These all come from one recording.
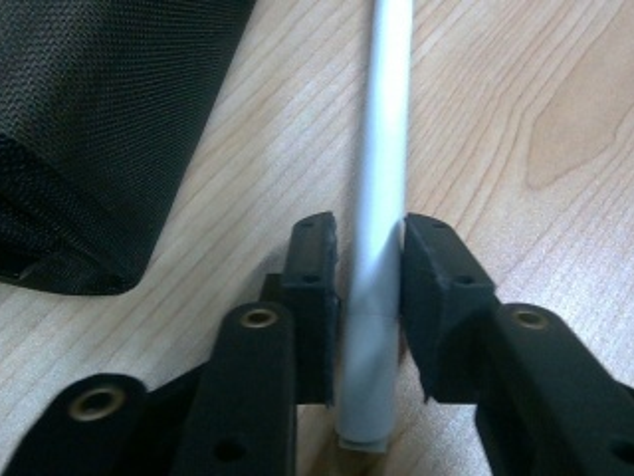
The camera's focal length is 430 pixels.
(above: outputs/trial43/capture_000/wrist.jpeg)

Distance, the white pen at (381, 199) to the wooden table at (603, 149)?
roughly 8.0 centimeters
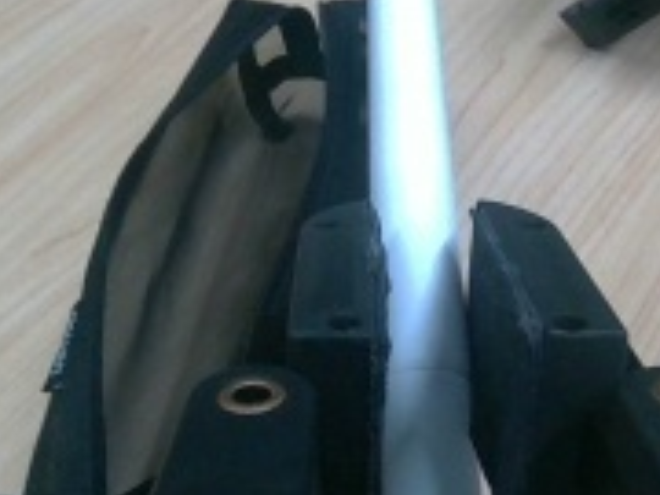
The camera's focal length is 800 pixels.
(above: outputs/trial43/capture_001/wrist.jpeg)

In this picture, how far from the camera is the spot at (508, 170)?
roughly 31.3 centimeters
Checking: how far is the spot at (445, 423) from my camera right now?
roughly 9.5 centimeters
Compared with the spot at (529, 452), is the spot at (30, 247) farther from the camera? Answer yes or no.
yes
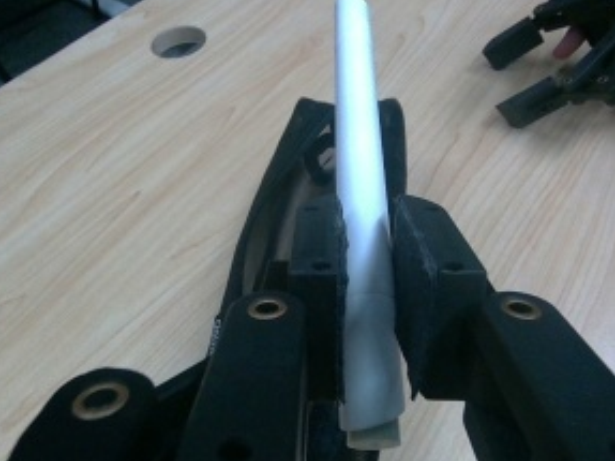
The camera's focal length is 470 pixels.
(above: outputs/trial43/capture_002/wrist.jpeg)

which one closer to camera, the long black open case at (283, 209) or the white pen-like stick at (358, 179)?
the white pen-like stick
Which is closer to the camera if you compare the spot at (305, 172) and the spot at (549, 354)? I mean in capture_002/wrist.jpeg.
the spot at (549, 354)
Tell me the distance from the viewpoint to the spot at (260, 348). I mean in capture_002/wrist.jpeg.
roughly 6.5 centimeters
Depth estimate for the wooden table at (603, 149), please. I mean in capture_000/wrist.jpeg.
roughly 12.7 centimeters
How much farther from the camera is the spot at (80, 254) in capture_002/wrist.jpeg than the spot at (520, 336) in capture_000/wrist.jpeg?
22.9 centimeters
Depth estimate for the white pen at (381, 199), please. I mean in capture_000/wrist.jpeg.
roughly 9.9 centimeters
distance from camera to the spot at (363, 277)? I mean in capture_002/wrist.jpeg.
roughly 9.9 centimeters
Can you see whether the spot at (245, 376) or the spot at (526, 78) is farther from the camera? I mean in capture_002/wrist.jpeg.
the spot at (526, 78)
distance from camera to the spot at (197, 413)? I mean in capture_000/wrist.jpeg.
roughly 5.3 centimeters
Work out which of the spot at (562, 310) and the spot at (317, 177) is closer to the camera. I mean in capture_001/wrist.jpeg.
the spot at (562, 310)
